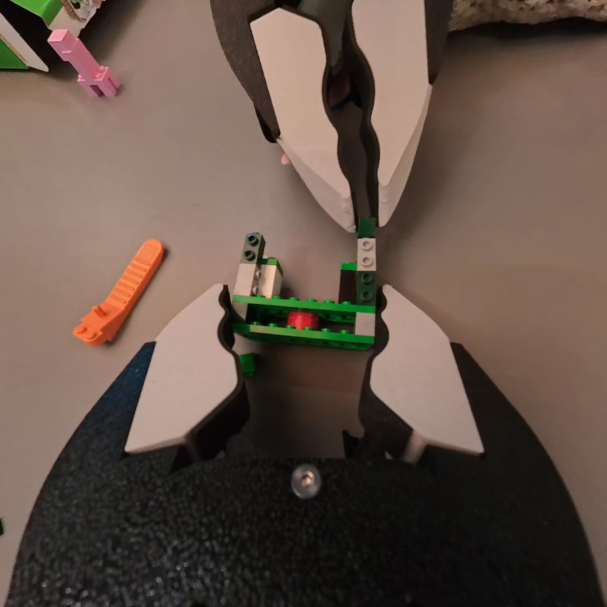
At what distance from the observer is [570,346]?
0.411 feet

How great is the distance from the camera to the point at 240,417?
7.3cm

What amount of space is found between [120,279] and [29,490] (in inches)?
4.73

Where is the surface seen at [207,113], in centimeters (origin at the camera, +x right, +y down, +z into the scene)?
(-7.7, -15.2, 20.3)

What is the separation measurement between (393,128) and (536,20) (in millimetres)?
188

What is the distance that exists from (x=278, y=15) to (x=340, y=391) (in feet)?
0.537

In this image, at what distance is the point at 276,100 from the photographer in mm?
108

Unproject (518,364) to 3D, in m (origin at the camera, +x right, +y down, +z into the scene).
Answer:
(0.106, 0.030, 0.126)

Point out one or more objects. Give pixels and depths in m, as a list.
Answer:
- orange brick separator [120,293]: 0.157 m
- green lego build [304,321]: 0.117 m

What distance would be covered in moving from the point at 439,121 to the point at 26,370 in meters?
0.311

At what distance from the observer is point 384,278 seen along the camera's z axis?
0.482ft

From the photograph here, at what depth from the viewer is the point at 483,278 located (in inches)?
5.52

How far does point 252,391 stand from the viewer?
5.38 inches

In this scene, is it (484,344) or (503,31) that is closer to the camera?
(484,344)

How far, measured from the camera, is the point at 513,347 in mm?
128

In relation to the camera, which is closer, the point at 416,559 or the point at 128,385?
the point at 416,559

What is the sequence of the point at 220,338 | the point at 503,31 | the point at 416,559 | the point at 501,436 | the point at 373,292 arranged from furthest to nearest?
the point at 503,31, the point at 373,292, the point at 220,338, the point at 501,436, the point at 416,559

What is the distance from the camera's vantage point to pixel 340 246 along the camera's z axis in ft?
0.512
